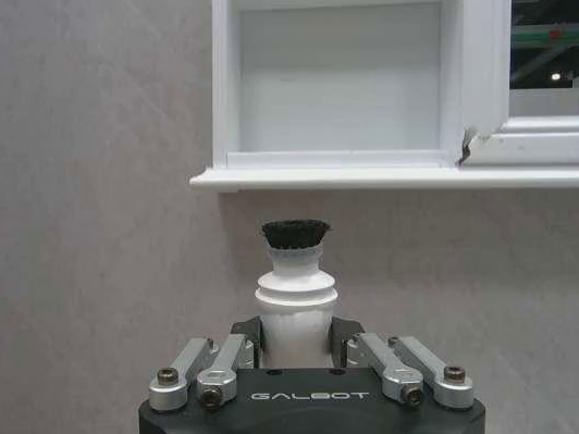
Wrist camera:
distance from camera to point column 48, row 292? approximately 63.0 centimeters
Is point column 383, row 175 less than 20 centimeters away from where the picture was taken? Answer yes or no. no
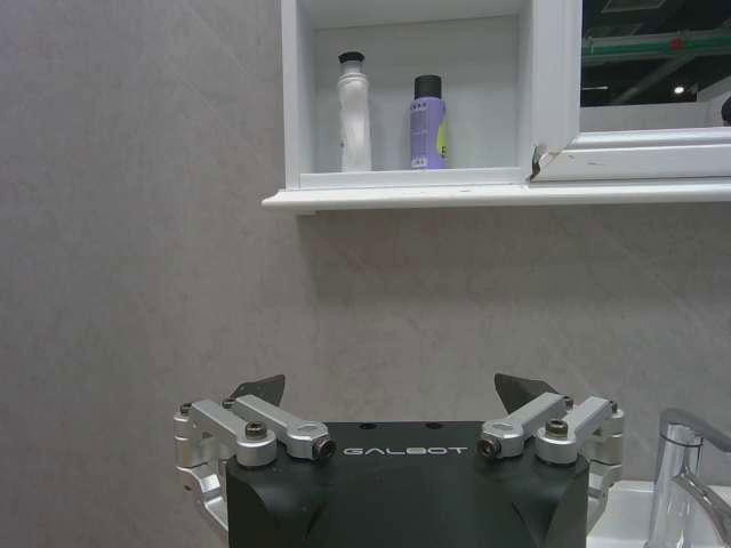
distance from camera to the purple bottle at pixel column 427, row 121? approximately 54.7 centimeters
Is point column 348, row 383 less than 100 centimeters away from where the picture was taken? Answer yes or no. yes
